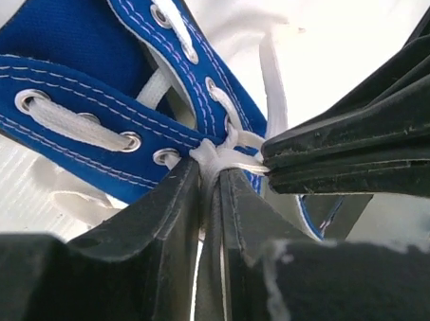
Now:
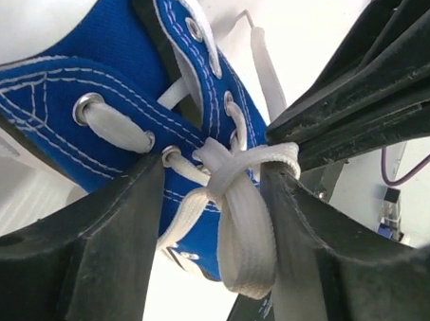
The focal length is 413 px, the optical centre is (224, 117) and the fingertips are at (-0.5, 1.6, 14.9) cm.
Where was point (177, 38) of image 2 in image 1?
[135, 27]
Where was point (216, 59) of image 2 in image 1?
[189, 44]
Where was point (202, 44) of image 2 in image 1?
[170, 31]
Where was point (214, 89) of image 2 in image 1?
[191, 73]
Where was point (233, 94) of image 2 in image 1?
[214, 80]
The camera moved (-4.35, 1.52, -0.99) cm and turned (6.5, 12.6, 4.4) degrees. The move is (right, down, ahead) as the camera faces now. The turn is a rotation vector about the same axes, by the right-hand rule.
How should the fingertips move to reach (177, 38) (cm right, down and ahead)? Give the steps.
In image 1: (135, 27)
Lens distortion: small
With the camera's turn undone = (135, 27) rotated by (-6.5, -12.6, -4.4) degrees = (31, 81)
Shift in x = 31 - 177 = -146 px
Pixels from centre = 31 - 224 = -193 px
Depth = (focal length × move right - pixels from centre × move ahead) / shift = (413 × (-4.35) - (-193) × (-0.99)) / (-146) = (-1796.55 - 191.07) / (-146) = -1987.62 / (-146) = 13.6 cm
Right of the camera = (x - centre x) × depth / focal length = (177 - 224) × 13.6 / 413 = -1.5 cm
Down from the camera = (y - centre y) × depth / focal length = (38 - 117) × 13.6 / 413 = -2.6 cm
Offset = (right, down, depth) - fingertips = (-1.5, -2.6, 13.6) - (-0.5, 1.6, 14.9) = (-1.0, -4.2, -1.3) cm
Would closing now pinch that exact spot? no
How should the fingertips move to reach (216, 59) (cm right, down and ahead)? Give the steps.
In image 1: (189, 44)
Lens distortion: small
With the camera's turn undone = (189, 44) rotated by (-6.5, -12.6, -4.4) degrees = (91, 96)
Shift in x = 91 - 216 = -125 px
Pixels from centre = 91 - 224 = -133 px
Depth = (focal length × move right - pixels from centre × move ahead) / shift = (413 × (-4.35) - (-133) × (-0.99)) / (-125) = (-1796.55 - 131.67) / (-125) = -1928.22 / (-125) = 15.4 cm
Right of the camera = (x - centre x) × depth / focal length = (216 - 224) × 15.4 / 413 = -0.3 cm
Down from the camera = (y - centre y) × depth / focal length = (59 - 117) × 15.4 / 413 = -2.2 cm
Offset = (right, down, depth) - fingertips = (-0.3, -2.2, 15.4) - (-0.5, 1.6, 14.9) = (0.2, -3.8, 0.5) cm
Would closing now pinch that exact spot? no
